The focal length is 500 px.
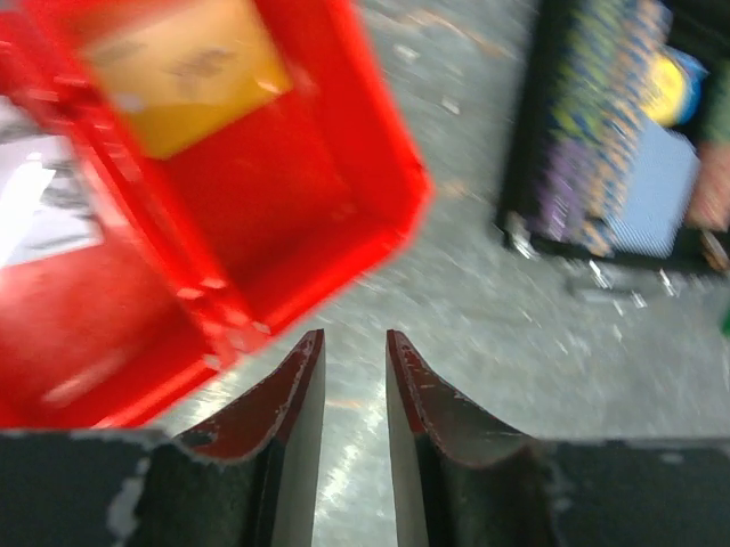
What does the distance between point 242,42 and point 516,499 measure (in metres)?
0.27

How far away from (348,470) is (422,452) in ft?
1.05

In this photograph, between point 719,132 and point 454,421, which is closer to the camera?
point 454,421

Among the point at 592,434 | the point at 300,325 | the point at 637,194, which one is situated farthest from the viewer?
the point at 592,434

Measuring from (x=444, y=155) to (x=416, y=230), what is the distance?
55 mm

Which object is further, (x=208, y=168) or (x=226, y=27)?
(x=208, y=168)

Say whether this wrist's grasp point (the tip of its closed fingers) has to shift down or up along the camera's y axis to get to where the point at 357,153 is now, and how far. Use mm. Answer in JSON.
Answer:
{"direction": "up", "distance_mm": 85}

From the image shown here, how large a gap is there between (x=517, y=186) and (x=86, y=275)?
11.00 inches

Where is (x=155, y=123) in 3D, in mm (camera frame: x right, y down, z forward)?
(-104, -75, 244)

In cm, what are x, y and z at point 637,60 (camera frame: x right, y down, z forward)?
(19.3, -15.1, 34.9)

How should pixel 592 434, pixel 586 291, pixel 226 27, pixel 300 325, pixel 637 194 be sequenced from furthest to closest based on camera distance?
pixel 592 434
pixel 586 291
pixel 637 194
pixel 300 325
pixel 226 27

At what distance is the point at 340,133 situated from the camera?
27.4 centimetres

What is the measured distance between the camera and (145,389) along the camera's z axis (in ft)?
0.80

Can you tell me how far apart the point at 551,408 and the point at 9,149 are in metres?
0.44

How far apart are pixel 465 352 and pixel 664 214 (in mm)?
217

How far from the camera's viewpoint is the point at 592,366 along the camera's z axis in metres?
0.47

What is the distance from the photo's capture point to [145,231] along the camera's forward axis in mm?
191

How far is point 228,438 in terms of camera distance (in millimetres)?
70

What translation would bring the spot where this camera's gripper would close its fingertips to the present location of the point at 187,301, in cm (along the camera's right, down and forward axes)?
(-7.1, -0.7, 5.7)

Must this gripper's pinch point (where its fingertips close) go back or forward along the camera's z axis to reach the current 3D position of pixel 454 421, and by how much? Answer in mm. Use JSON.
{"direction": "back", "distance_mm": 70}

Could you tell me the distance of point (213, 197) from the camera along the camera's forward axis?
27.5 cm

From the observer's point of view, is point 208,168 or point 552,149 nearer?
point 208,168

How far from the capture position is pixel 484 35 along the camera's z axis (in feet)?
1.11

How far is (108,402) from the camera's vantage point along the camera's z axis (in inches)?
9.69

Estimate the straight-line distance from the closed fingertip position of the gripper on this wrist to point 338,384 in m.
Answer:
0.20

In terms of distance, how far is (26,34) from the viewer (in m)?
0.17

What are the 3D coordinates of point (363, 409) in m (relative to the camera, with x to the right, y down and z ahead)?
(-0.002, 0.098, 0.355)
